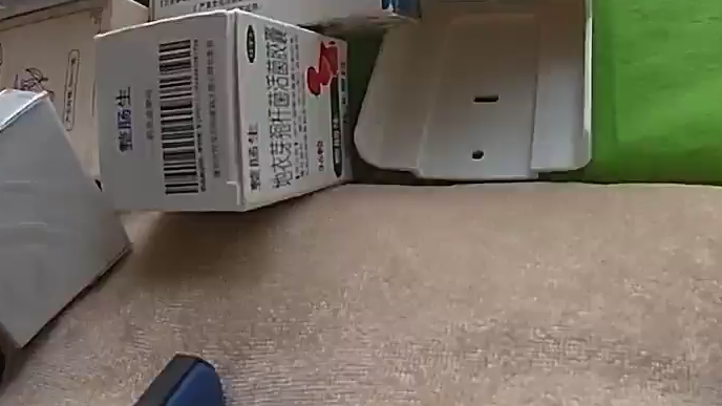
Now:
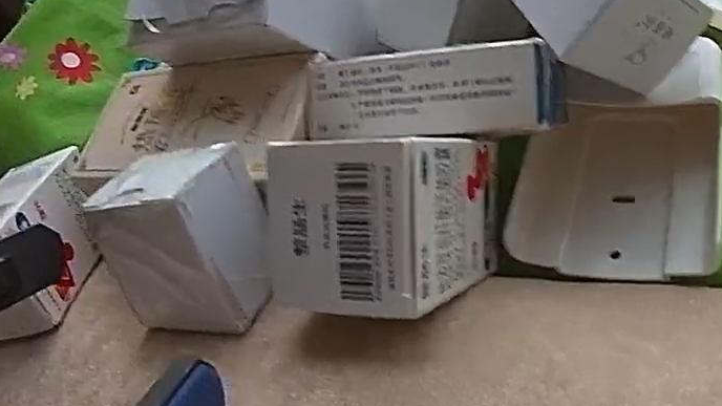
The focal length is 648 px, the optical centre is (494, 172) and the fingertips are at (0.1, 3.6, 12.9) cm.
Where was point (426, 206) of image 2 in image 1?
[254, 86]
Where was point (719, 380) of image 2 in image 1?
[591, 273]
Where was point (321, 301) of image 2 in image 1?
[146, 200]
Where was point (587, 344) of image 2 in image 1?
[439, 239]
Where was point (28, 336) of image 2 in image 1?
out of view
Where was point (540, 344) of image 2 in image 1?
[387, 242]
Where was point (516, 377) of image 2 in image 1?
[358, 278]
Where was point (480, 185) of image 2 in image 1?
[325, 81]
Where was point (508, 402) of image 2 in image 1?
[348, 307]
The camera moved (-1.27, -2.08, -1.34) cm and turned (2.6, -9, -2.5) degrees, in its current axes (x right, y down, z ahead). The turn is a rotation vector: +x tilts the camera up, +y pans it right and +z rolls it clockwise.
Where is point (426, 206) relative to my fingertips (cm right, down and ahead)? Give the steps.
Match in image 1: (254, 86)
Lens distortion: small
Without the rotation = (254, 86) rotated by (-2.6, 9, 2.5) degrees = (368, 111)
Shift in y = 111 − 206 = -95 px
Pixels from centre = 111 − 172 = -61 px
Depth = (focal length × move down − pixels from centre × move ahead) ÷ shift = (648 × (-2.08) − (-61) × (-1.34)) ÷ (-95) = (-1347.84 − 81.74) ÷ (-95) = -1429.58 ÷ (-95) = 15.0 cm
Right of the camera = (x − centre x) × depth ÷ focal length = (426 − 494) × 15.0 ÷ 648 = -1.6 cm
Down from the camera = (y − centre y) × depth ÷ focal length = (206 − 172) × 15.0 ÷ 648 = 0.8 cm
From the fingertips = (right, down, depth) − fingertips = (-1.6, 0.8, 15.0) − (0.1, 3.6, 12.9) = (-1.7, -2.8, 2.1) cm
Between the fingers? no
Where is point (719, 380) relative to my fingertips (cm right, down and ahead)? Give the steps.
Match in image 1: (591, 273)
Lens distortion: too large to triangulate
Depth ≈ 12.8 cm
Right of the camera ≈ 4.8 cm
Down from the camera ≈ 4.5 cm
From the fingertips = (right, down, depth) − fingertips = (4.8, 4.5, 12.8) − (0.1, 3.6, 12.9) = (4.7, 0.9, -0.1) cm
Between the fingers? maybe
